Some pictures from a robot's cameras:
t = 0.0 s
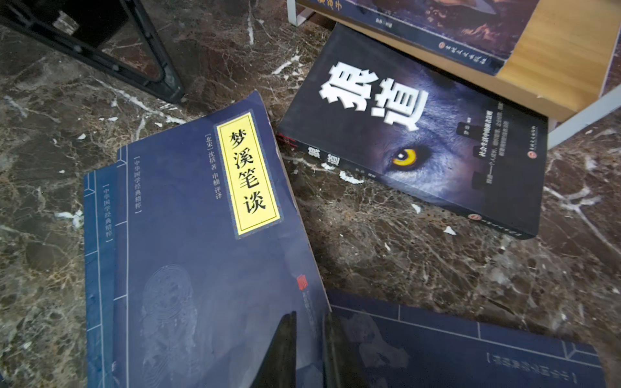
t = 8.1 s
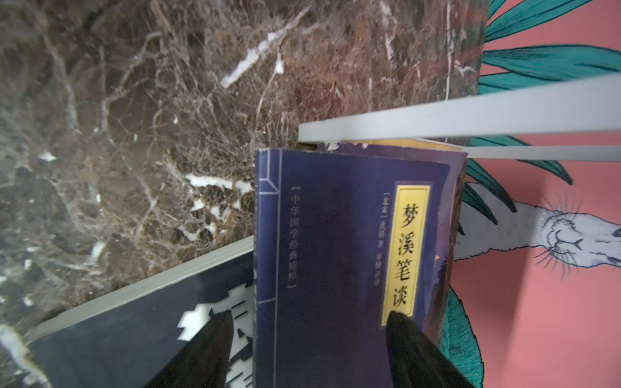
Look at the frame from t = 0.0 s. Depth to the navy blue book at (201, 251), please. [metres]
Approximately 0.14 m.
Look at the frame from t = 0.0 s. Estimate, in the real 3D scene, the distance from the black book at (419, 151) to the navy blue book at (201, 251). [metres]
Approximately 0.18 m.
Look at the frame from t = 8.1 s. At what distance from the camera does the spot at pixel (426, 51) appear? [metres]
Approximately 0.24 m.
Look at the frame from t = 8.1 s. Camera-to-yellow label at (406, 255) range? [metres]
Approximately 0.15 m.
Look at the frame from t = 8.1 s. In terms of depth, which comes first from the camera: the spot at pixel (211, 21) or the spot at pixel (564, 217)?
The spot at pixel (211, 21).
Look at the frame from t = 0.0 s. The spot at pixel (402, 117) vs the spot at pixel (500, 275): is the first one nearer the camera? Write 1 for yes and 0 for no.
0
